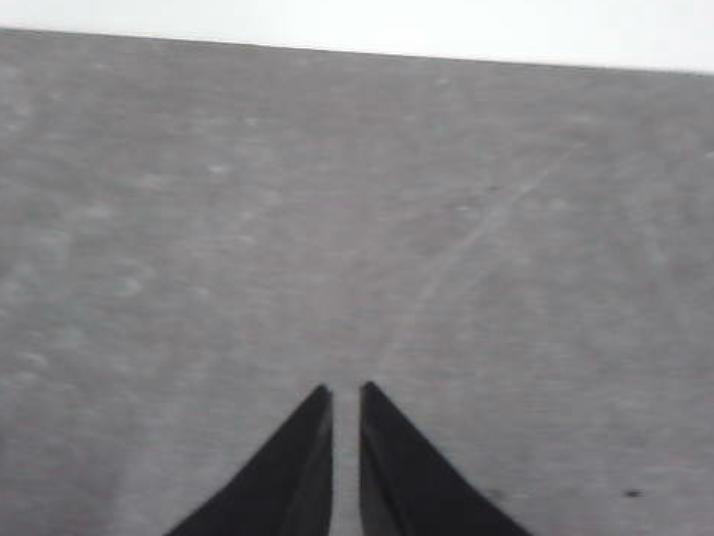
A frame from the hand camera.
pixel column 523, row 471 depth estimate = 10.7in.
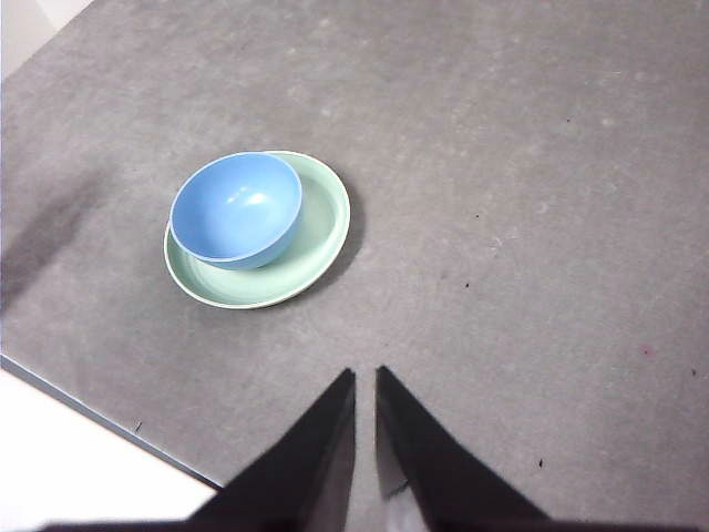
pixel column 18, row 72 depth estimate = 30.2in.
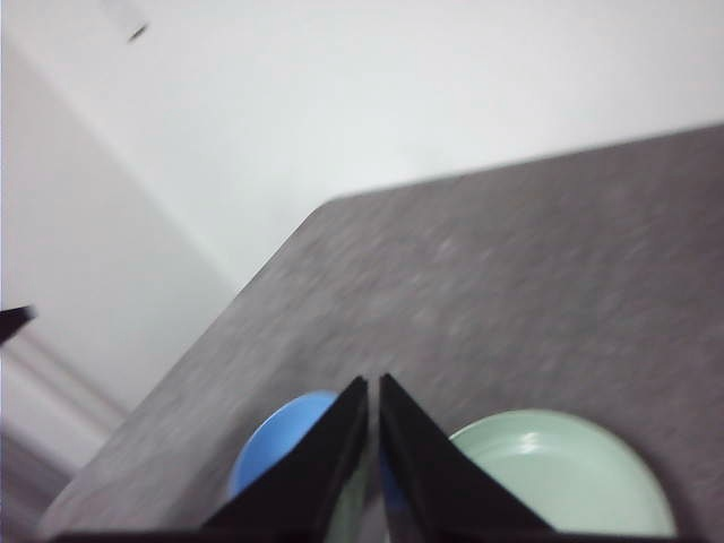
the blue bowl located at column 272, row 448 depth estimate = 20.8in.
